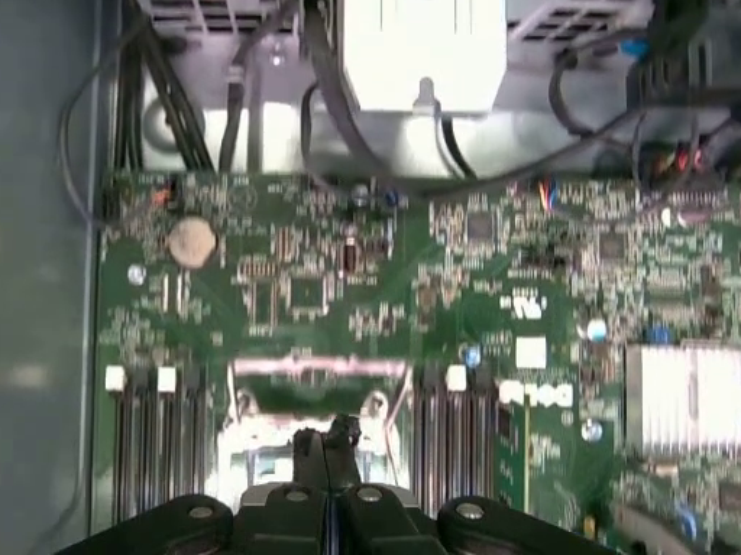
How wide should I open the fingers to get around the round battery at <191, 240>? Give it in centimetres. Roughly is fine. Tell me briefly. Something like 2 cm.
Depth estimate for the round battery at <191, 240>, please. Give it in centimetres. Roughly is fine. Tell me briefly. 24 cm or so.
